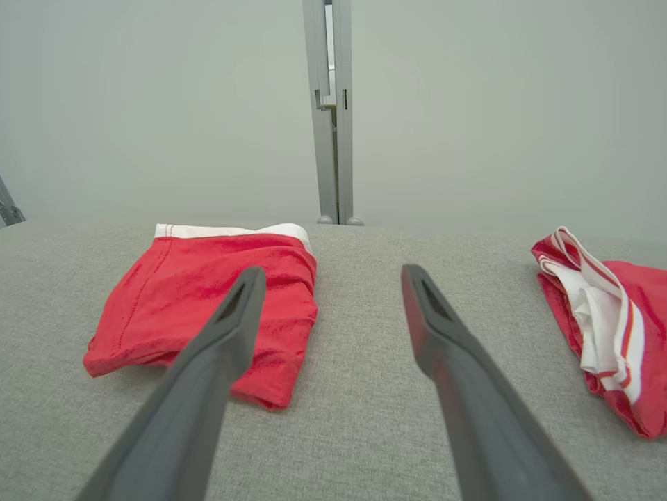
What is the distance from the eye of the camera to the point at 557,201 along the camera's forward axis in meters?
0.663

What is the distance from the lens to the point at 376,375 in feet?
0.795

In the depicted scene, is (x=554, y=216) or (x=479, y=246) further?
(x=554, y=216)

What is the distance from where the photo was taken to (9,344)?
0.924ft

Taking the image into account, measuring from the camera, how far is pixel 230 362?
0.261ft

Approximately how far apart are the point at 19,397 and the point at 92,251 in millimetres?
221

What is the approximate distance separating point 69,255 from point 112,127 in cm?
51.0

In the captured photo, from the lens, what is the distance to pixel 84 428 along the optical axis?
0.710ft

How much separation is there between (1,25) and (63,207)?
0.459 m

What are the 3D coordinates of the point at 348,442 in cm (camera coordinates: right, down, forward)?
(0.9, 11.4, 20.5)

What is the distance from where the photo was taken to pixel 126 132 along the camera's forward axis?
0.778 m

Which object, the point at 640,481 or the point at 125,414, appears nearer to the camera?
the point at 640,481

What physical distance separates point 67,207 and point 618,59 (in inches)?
50.96

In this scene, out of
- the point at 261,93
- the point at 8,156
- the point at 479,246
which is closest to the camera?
the point at 479,246

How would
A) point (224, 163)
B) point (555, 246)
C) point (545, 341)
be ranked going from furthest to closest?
point (224, 163)
point (555, 246)
point (545, 341)

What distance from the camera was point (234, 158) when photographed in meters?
0.756

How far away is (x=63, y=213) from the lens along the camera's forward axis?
968 millimetres

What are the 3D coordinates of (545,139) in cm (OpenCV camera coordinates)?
(37.4, -19.6, 61.3)

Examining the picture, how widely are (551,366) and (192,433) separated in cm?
26.2

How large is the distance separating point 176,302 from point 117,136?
2.390 ft

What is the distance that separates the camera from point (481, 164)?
65.8cm

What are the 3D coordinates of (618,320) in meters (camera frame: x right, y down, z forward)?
(0.189, 0.046, 0.230)

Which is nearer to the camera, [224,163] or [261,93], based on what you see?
[261,93]
